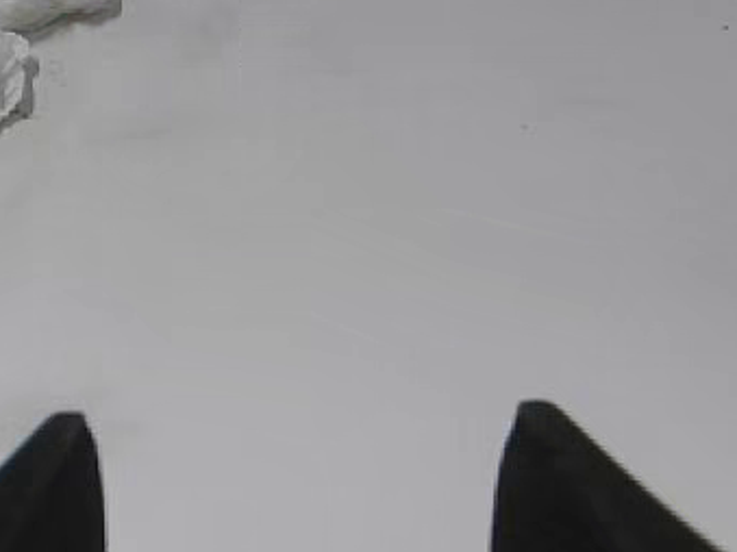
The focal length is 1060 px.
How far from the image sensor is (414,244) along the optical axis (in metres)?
0.430

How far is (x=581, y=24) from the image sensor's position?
518 mm

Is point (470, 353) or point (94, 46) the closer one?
point (470, 353)

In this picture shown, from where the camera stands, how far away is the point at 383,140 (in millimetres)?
468

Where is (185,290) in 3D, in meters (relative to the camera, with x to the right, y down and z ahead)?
(-0.071, 0.006, 0.413)

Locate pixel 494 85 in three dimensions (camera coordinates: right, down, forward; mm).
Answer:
(57, -87, 491)

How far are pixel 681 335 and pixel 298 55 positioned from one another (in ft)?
0.725

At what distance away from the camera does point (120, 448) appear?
0.368m

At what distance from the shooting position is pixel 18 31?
50.6cm

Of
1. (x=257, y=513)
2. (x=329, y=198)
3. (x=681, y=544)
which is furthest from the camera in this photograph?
(x=329, y=198)

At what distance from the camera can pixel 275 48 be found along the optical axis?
50.7 cm

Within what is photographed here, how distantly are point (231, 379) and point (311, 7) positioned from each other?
223 millimetres

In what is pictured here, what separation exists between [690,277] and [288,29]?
0.225 meters

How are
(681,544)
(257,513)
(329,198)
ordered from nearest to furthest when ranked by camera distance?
1. (681,544)
2. (257,513)
3. (329,198)

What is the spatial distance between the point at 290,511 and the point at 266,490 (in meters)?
0.012

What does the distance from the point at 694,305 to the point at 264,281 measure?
0.539 ft

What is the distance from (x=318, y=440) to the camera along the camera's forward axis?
372 millimetres

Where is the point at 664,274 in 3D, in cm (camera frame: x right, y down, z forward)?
(11.4, 0.0, 42.1)

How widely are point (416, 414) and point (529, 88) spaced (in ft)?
0.599

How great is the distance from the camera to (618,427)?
37.8 cm

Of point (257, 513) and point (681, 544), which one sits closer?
point (681, 544)

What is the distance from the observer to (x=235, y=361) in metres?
0.392

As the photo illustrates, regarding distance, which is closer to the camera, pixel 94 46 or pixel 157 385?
pixel 157 385
